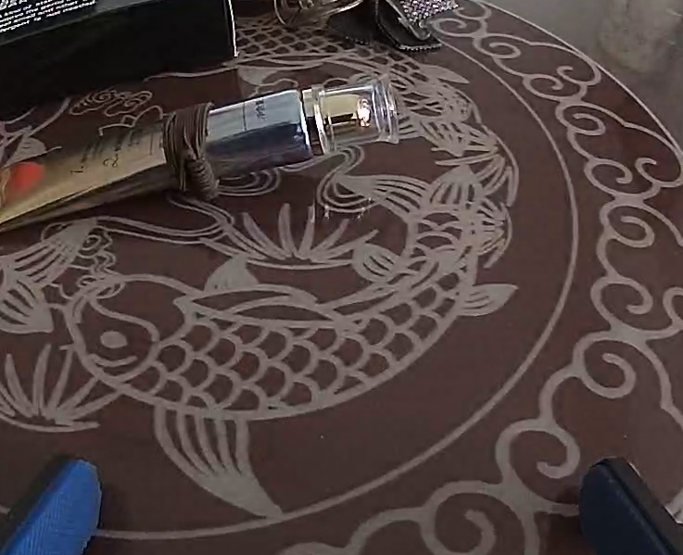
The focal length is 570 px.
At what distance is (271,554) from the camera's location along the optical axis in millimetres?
103

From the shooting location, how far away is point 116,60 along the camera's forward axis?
0.193m

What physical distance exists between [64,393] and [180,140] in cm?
7.2

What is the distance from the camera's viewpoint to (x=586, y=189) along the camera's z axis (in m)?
0.168

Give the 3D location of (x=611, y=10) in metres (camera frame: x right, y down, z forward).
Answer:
(0.144, -0.144, 0.258)

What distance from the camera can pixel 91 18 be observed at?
17.6cm

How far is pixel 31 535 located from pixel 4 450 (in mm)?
47

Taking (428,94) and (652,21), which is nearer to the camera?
(428,94)

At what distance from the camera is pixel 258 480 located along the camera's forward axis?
0.370 ft

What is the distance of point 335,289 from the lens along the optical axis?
0.470 feet

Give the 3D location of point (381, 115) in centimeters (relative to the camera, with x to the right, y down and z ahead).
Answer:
(1.1, -4.4, 15.1)

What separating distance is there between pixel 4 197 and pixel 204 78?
3.42 inches

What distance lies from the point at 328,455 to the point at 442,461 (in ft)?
0.080

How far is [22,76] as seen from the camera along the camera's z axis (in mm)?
182

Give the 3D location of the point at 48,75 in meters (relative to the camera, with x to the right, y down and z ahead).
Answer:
(-0.110, -0.077, 0.186)

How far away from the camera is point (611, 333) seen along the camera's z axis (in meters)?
0.135

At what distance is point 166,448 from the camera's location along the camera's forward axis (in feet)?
0.381

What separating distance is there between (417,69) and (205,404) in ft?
0.488

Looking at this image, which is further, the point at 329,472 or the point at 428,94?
the point at 428,94

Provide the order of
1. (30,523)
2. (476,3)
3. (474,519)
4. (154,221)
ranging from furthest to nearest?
(476,3)
(154,221)
(474,519)
(30,523)

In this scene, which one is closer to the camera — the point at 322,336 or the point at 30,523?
the point at 30,523

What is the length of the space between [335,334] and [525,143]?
0.098 m

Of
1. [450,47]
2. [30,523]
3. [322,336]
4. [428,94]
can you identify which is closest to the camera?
[30,523]
